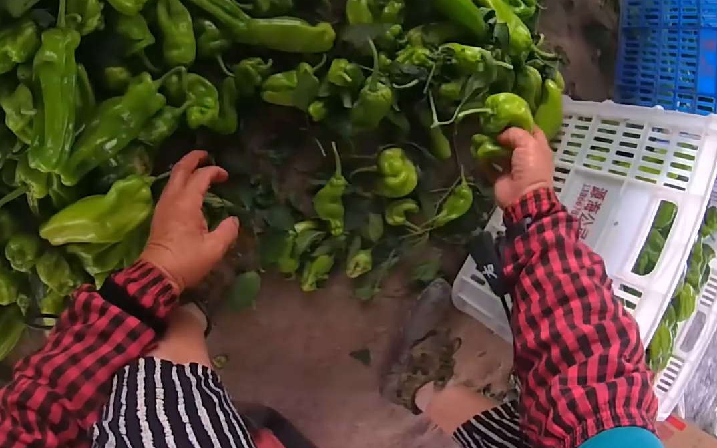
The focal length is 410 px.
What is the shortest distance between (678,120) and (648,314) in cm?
26.6

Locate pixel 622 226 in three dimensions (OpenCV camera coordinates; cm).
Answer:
(33.7, 1.0, 44.5)

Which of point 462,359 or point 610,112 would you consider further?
point 462,359

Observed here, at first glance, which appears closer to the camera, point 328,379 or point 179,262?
point 179,262

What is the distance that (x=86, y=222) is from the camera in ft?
1.09

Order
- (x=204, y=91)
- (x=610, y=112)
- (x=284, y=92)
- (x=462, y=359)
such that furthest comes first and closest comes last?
(x=462, y=359) > (x=610, y=112) > (x=284, y=92) > (x=204, y=91)

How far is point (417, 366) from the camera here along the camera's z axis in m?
0.61

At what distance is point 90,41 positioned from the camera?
326 millimetres

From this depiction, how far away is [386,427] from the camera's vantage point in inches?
28.62

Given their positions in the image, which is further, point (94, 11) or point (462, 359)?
point (462, 359)

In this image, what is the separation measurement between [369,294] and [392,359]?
125 millimetres

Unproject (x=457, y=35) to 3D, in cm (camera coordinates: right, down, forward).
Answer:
(13.2, -24.7, 49.0)

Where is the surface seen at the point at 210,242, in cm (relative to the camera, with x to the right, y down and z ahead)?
(-12.9, 1.8, 34.1)

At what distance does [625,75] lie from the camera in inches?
26.39

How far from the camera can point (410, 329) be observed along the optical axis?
0.60 metres

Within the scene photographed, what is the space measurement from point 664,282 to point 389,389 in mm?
446

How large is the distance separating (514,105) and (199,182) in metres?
0.34

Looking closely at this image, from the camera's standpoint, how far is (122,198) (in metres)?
0.34

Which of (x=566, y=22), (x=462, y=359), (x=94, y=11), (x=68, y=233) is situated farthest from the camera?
(x=462, y=359)

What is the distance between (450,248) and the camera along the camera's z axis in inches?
24.24

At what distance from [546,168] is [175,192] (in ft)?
1.21

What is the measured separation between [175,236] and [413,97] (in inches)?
13.52

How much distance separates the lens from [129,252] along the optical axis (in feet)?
1.31
